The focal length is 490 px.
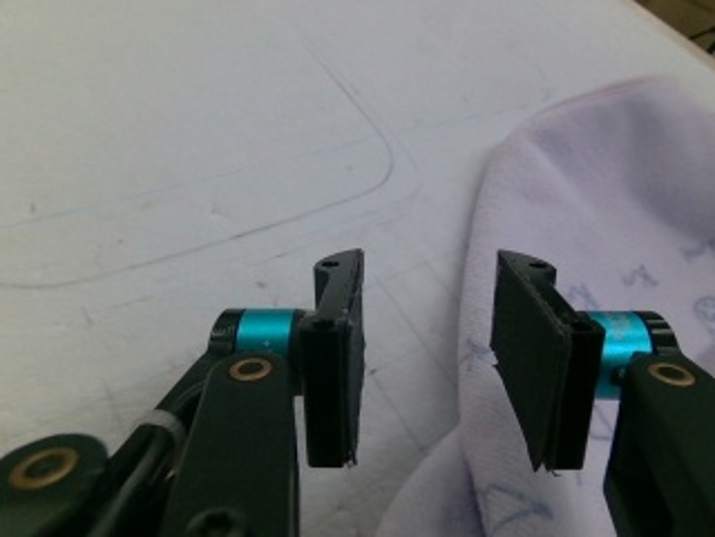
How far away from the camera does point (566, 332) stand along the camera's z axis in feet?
0.230

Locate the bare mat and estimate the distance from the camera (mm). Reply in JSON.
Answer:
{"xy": [132, 144], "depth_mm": 161}

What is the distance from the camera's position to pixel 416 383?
0.135 m

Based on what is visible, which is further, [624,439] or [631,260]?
[631,260]

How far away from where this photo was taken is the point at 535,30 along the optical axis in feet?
1.021

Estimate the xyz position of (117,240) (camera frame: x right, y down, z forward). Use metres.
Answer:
(-0.067, -0.008, 0.138)

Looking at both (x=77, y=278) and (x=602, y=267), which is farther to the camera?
(x=602, y=267)

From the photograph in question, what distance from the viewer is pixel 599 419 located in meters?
0.129

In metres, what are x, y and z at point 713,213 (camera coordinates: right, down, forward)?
(0.157, -0.024, 0.204)

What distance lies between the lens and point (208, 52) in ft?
0.664

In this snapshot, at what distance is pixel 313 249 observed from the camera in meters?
0.154

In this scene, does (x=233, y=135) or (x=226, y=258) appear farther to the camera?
(x=233, y=135)

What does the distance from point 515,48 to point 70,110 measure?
0.239 metres

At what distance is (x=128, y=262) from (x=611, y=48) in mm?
346

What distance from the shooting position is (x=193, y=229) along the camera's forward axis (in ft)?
0.482

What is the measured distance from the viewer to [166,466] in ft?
0.202

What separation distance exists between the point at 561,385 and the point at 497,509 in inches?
1.50

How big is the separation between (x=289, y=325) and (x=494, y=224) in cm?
11.6
